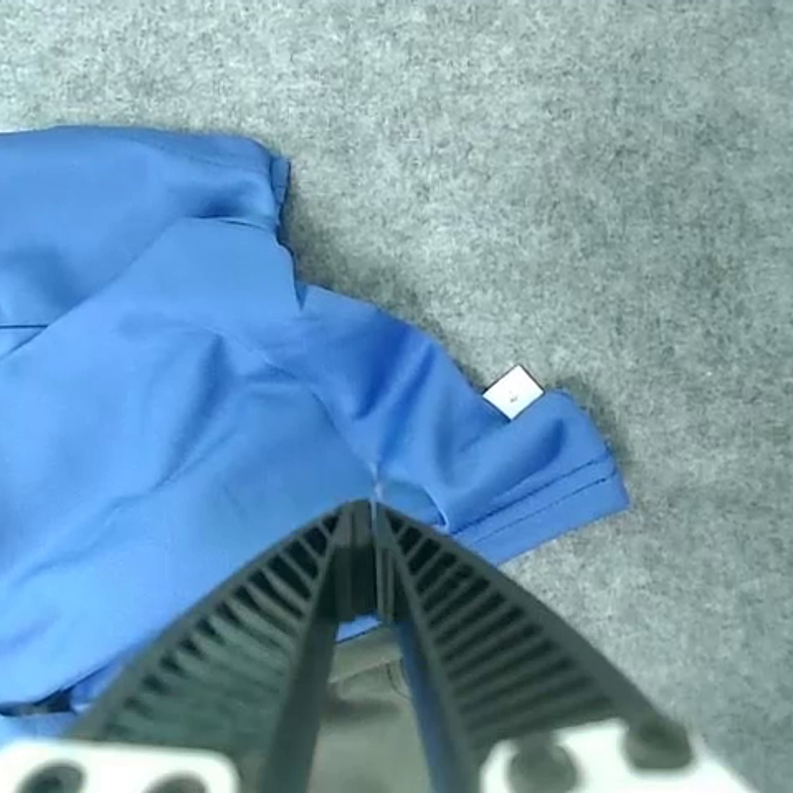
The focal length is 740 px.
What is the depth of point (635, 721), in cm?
8.1
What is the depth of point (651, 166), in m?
0.250
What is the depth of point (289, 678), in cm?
9.0
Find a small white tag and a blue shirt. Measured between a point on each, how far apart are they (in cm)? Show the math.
Small white tag: at (511, 394), depth ≈ 25.2 cm
Blue shirt: at (137, 398), depth ≈ 23.1 cm
Difference across the image ≈ 11.8 cm
Depth difference = 25.2 − 23.1 = 2.1 cm
Total distance = √(difference across the image² + depth difference²) = √(11.8² + 2.1²) = 12.0 cm
